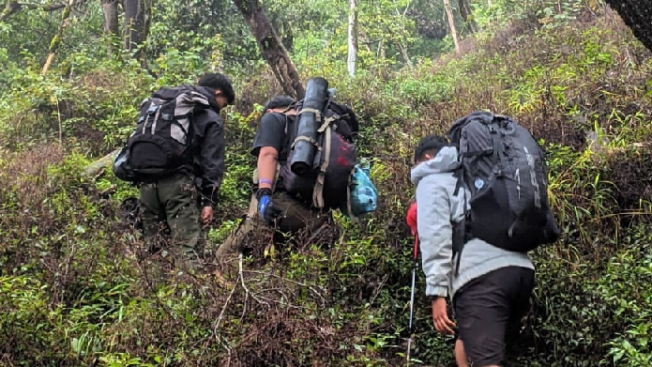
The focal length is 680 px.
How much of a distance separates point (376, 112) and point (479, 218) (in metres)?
5.68

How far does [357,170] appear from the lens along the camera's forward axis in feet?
18.7

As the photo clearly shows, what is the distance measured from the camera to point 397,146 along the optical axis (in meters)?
7.50

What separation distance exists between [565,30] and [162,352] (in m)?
9.93

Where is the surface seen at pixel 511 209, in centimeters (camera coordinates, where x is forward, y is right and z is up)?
(377, 103, -15)

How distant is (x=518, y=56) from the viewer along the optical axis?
36.9 feet

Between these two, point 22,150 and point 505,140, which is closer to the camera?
point 505,140

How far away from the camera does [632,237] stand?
202 inches

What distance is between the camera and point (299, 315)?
356cm

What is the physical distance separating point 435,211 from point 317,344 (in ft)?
3.48

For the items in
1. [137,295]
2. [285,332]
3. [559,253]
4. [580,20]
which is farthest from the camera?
[580,20]

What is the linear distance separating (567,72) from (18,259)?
21.6 feet

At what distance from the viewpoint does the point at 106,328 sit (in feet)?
12.9

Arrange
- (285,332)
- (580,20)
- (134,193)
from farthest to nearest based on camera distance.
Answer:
(580,20), (134,193), (285,332)

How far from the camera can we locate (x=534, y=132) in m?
7.02

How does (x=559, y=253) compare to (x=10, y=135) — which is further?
(x=10, y=135)

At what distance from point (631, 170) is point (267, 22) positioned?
4.63 meters

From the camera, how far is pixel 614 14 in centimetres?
1085

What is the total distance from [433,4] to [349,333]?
93.7 feet

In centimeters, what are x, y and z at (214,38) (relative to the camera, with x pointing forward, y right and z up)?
(1214, -198, 257)

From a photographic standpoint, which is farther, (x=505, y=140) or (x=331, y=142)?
(x=331, y=142)

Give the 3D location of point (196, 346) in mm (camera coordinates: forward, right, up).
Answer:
(3401, -641, -810)

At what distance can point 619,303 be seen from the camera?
171 inches
